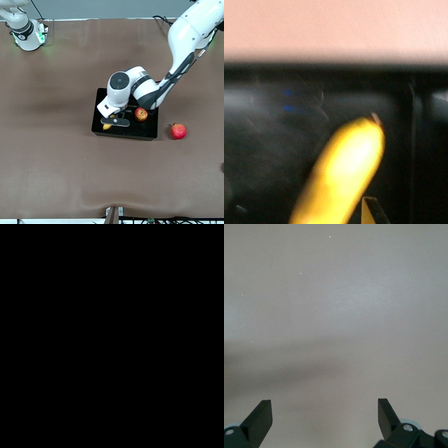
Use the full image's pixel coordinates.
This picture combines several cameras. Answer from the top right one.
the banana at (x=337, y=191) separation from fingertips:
0.04 metres
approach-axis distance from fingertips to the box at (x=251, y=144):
0.06 metres
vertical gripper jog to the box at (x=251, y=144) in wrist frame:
0.03 metres up
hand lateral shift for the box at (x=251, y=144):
0.03 metres to the left
